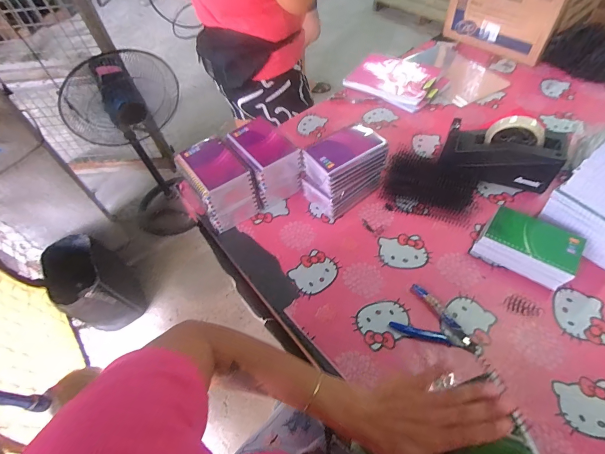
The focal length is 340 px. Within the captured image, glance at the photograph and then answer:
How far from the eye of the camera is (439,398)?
37.8 cm

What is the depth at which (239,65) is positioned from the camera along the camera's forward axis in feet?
3.372

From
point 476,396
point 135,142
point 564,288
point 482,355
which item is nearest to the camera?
point 476,396

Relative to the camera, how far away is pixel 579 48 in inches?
34.08

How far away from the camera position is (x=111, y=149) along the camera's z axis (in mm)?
2023

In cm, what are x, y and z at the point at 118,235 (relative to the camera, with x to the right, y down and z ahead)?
(-93.7, 4.1, 172.8)

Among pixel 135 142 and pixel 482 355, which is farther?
pixel 135 142

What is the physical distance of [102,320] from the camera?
1406mm

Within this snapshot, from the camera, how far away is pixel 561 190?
0.547 metres

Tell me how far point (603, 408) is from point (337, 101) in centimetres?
78.0

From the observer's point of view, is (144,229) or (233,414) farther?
(144,229)

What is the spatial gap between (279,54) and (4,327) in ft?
3.591

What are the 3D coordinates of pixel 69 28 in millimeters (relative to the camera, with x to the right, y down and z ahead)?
(-1176, -1001, 1708)

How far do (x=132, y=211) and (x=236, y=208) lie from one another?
5.572 feet

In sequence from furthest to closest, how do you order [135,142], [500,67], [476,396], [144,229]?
[144,229]
[135,142]
[500,67]
[476,396]

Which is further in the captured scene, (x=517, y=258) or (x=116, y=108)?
(x=116, y=108)

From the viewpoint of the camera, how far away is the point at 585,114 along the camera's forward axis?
2.551ft

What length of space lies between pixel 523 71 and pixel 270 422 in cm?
104.5

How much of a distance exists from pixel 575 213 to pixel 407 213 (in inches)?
10.31

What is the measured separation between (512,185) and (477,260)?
0.188 metres

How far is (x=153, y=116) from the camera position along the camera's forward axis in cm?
166.4

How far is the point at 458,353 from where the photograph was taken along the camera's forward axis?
0.496 metres

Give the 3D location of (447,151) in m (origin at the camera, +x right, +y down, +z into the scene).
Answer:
(0.293, -0.152, 0.682)
